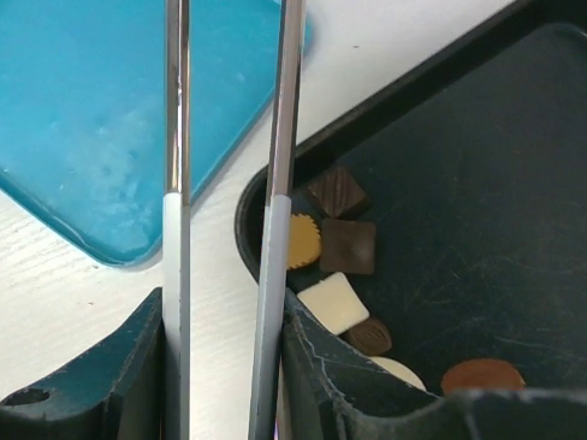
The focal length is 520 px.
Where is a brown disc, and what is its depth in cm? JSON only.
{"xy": [476, 374], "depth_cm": 25.5}
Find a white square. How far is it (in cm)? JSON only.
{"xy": [331, 299], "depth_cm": 26.4}
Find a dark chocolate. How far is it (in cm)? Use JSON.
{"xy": [349, 236], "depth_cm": 26.6}
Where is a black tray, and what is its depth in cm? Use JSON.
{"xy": [540, 155], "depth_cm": 27.7}
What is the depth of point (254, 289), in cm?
28.6
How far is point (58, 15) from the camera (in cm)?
31.5
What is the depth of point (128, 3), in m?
0.311
